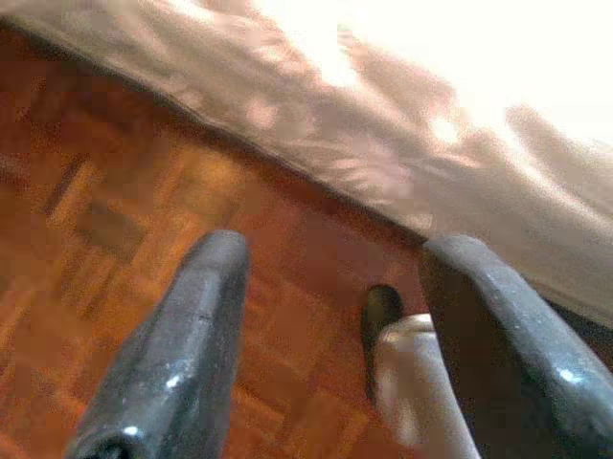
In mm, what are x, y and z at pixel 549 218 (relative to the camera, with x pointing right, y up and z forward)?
(187, 8, 295)

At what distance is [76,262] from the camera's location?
74.7 cm

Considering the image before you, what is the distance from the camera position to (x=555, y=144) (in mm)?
255

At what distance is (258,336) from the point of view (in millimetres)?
679

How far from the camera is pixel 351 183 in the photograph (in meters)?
0.403

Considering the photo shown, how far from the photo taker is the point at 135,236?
0.726 metres

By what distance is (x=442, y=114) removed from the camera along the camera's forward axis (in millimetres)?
275

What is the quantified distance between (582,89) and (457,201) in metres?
0.127

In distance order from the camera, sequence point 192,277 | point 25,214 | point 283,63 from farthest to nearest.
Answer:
point 25,214 > point 283,63 > point 192,277

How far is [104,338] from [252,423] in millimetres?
316

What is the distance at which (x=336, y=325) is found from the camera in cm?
67.1

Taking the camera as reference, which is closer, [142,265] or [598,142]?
[598,142]

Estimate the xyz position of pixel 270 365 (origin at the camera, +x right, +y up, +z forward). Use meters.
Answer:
(-0.064, -0.239, 0.676)

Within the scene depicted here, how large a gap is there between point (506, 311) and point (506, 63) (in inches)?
9.43

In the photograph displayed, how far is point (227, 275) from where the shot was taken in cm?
7.5

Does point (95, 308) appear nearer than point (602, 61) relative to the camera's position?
No

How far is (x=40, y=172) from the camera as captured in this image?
2.716 ft

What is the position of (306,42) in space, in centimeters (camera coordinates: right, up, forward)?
(0.0, 13.8, 28.3)

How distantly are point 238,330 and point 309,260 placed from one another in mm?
593

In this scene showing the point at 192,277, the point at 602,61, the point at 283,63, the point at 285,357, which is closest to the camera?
the point at 192,277

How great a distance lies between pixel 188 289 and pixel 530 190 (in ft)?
0.945

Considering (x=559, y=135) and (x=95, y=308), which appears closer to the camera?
(x=559, y=135)

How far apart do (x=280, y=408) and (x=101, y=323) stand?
0.369 m
